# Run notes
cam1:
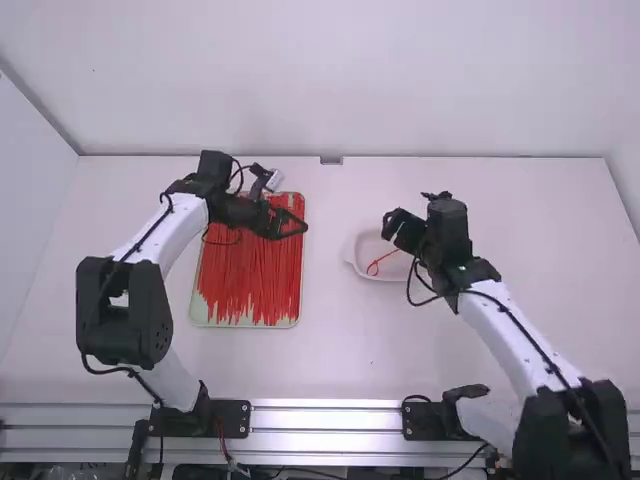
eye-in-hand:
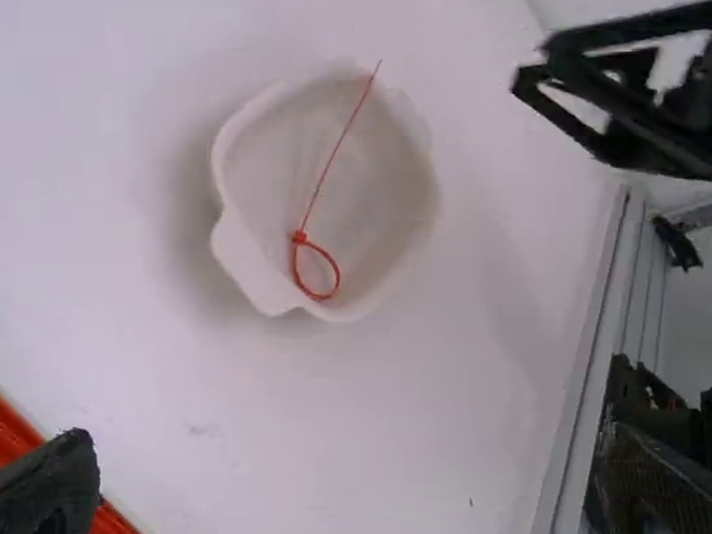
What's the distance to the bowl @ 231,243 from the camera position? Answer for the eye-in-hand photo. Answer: 10.4 inches.
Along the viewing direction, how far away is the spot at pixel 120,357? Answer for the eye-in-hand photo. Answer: 9.9 inches.
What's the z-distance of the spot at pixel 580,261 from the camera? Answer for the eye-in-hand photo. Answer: 26.3 inches.
